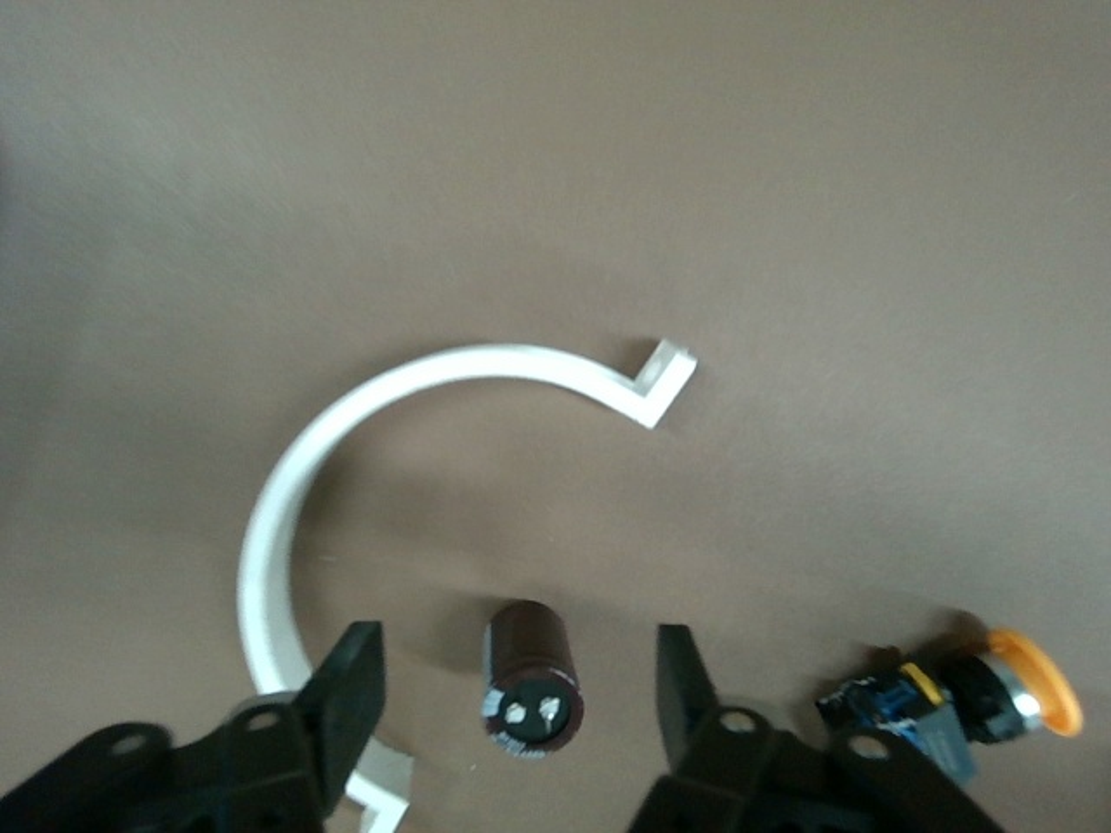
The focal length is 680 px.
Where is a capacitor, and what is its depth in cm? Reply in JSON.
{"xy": [532, 677], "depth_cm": 19.3}
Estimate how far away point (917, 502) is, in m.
0.244
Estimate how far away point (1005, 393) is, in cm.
24.0
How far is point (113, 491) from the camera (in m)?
0.218
